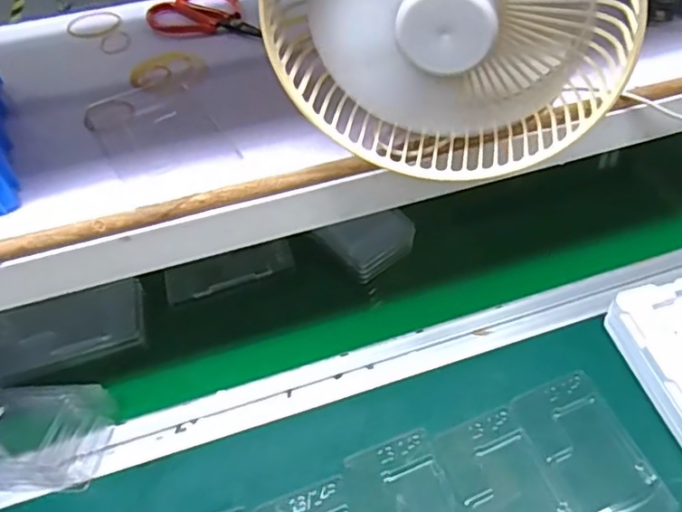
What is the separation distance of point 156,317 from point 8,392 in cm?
13.2

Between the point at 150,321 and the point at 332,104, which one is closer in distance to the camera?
the point at 332,104

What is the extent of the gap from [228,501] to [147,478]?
2.93 inches

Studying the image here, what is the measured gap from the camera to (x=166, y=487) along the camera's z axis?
1.665ft

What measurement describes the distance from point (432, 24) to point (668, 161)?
2.638 feet

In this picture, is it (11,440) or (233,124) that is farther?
(11,440)

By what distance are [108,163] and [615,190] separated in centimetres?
86.2

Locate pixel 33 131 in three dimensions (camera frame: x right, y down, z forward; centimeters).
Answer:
(-22.6, -9.4, 46.3)

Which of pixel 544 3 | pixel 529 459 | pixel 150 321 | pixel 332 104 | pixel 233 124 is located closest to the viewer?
pixel 544 3

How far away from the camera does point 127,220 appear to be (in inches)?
15.65

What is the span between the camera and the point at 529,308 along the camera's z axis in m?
0.578

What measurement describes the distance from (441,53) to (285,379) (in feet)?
1.161

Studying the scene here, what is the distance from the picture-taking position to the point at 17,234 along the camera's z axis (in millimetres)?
390

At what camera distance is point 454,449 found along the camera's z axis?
49.1 cm

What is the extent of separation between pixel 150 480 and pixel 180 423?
5.2cm

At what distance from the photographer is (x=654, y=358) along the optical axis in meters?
0.484

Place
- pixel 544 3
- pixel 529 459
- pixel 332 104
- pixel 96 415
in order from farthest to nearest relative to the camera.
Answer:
pixel 96 415, pixel 529 459, pixel 332 104, pixel 544 3

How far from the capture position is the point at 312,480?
0.491 m

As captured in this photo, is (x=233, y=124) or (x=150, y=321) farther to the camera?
(x=150, y=321)

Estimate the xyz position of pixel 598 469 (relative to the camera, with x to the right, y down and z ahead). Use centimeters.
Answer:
(20.5, 16.8, 47.1)

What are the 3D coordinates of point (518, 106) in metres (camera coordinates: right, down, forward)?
(0.117, -0.098, 0.373)

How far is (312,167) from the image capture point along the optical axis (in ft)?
1.332

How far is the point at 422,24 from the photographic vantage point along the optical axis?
305mm
